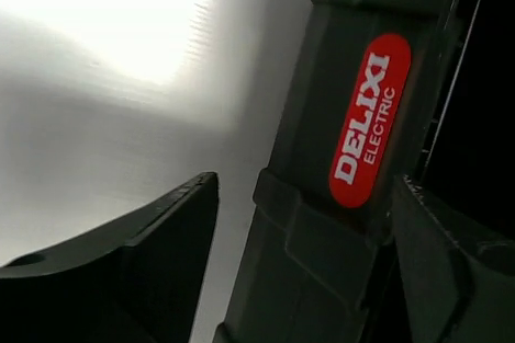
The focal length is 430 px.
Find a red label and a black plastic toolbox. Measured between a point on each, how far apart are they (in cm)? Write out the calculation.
Red label: pixel (384, 68), depth ≈ 19.1 cm
Black plastic toolbox: pixel (448, 73), depth ≈ 16.4 cm
Offset in the image plane ≈ 2.1 cm
Depth offset = 19.1 − 16.4 = 2.7 cm
Distance = √(offset in the image plane² + depth offset²) = √(2.1² + 2.7²) = 3.4 cm
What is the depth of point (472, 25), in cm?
16.7
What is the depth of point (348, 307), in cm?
17.3
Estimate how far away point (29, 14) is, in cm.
22.0
